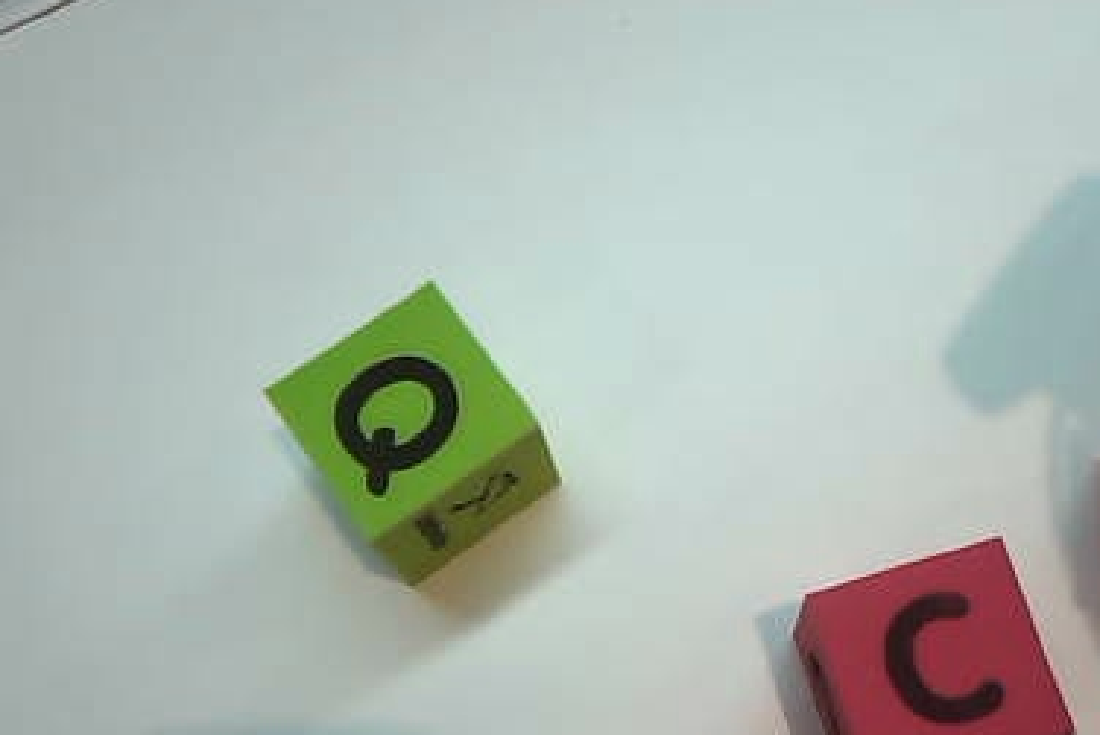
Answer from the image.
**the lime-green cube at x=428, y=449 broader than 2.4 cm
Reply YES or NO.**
YES

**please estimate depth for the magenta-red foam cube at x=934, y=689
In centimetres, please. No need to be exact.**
31 cm

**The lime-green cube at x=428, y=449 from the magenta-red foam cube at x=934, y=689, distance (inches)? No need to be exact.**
5 in

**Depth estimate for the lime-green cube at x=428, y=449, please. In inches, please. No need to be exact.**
13 in

